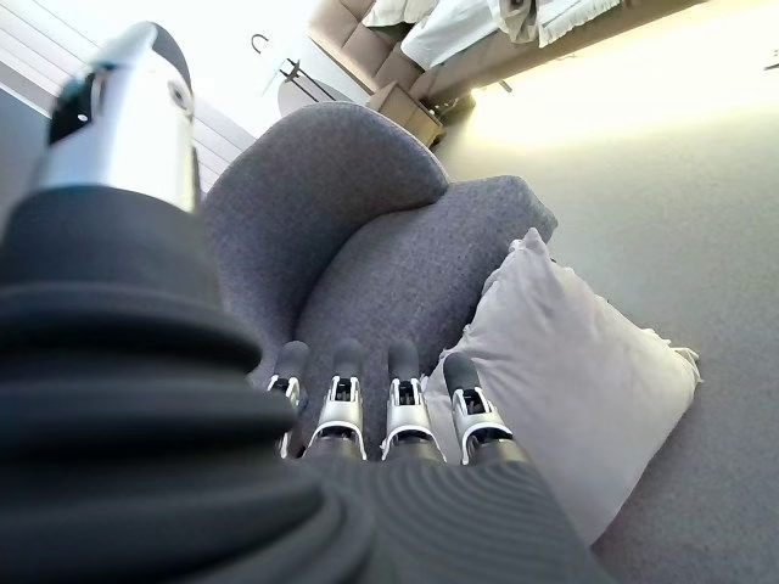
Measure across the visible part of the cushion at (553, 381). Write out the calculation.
Real size ≈ 33.8 cm
Endpoints: (474, 319), (651, 457)
Size in pixels = √((651 - 474)² + (457 - 319)²) = 224 px
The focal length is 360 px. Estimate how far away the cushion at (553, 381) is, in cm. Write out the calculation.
Distance = focal length × real size / size in pixels = 360 × 33.8 / 224 = 54.3 cm
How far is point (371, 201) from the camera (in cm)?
90.7
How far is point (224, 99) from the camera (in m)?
1.63
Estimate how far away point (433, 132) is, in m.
1.68
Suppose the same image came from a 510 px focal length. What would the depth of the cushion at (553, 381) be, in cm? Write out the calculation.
Distance = focal length × real size / size in pixels = 510 × 33.8 / 224 = 77.0 cm
